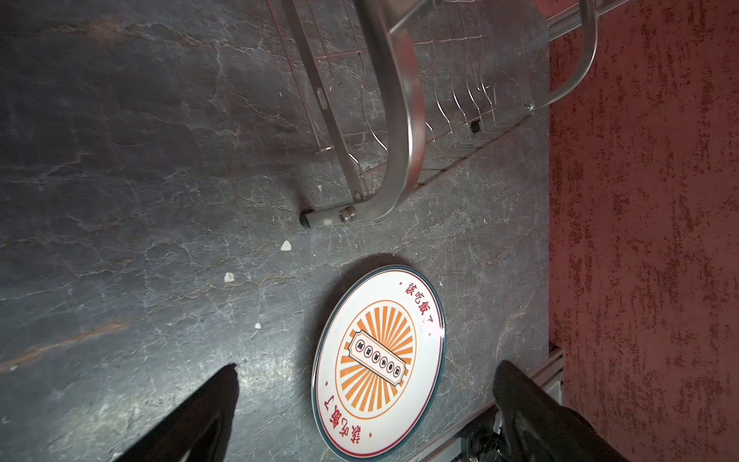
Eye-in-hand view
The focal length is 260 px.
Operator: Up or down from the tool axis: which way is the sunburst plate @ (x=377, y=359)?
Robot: down
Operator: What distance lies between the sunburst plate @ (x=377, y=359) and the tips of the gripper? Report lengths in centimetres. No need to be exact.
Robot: 20
